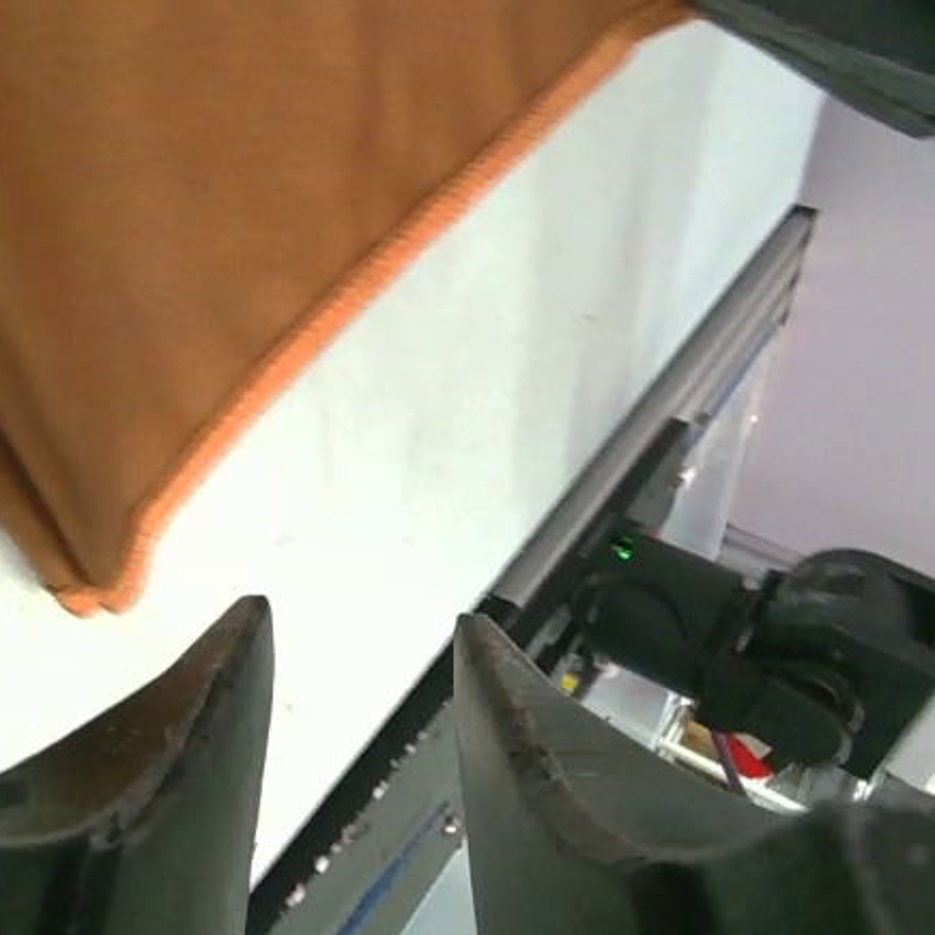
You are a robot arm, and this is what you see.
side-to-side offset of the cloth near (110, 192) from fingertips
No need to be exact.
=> left by 4 centimetres
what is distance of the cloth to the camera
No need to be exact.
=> 14 centimetres
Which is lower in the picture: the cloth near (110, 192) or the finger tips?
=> the finger tips
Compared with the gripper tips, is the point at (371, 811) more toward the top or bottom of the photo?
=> bottom
